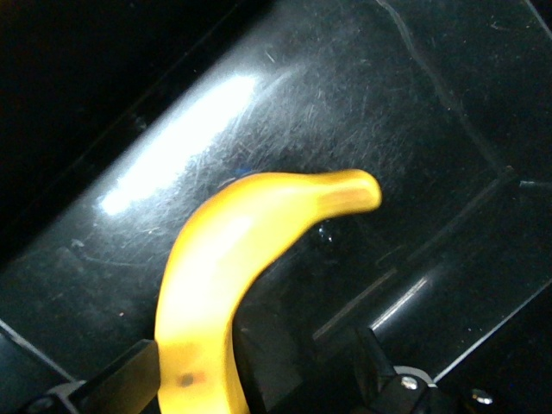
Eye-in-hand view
Q: gap between jaw tips and the banana? Give it in m.
A: 0.061 metres
